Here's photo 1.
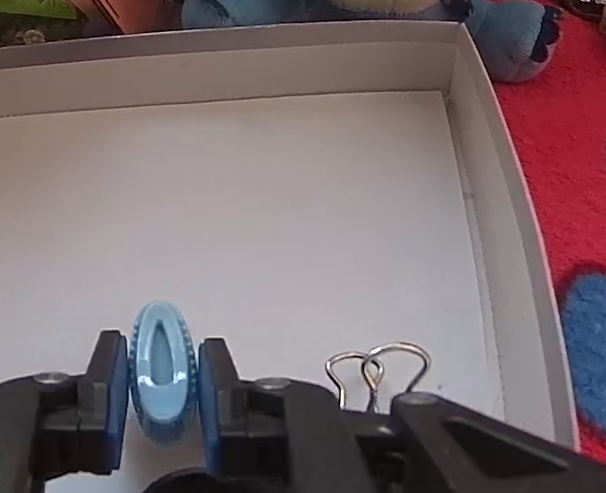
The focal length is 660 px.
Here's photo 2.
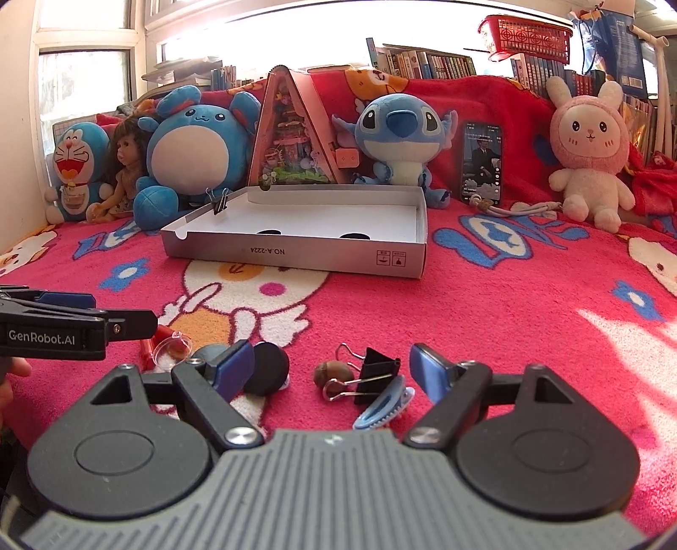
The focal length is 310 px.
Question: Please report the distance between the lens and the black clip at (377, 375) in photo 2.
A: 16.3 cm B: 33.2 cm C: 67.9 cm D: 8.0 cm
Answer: A

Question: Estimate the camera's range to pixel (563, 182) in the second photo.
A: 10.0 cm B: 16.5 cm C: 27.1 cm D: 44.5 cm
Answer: D

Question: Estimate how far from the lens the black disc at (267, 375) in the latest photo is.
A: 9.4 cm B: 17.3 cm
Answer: B

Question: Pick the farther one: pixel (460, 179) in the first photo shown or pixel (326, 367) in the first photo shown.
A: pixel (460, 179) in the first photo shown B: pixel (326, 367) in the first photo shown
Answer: A

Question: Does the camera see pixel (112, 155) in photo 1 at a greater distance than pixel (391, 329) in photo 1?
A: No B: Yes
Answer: B

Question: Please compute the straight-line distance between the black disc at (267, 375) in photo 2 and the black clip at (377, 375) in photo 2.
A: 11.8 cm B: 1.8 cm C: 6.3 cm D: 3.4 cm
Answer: C

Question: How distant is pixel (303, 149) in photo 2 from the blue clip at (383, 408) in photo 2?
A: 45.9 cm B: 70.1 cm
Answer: A

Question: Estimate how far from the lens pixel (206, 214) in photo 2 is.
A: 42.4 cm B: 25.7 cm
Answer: A

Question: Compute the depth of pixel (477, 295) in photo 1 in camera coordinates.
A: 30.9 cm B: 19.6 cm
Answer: B

